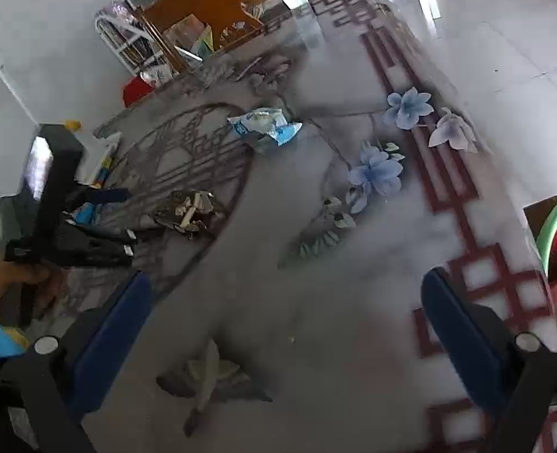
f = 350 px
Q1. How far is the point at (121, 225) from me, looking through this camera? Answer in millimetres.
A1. About 505 mm

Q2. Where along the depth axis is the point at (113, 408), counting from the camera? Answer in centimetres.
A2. About 30.8 cm

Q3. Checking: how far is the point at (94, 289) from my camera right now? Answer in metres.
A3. About 0.450 m

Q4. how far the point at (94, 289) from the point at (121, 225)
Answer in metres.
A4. About 0.113 m

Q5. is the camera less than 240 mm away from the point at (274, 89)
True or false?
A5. False

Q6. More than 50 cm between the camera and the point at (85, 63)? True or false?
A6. True

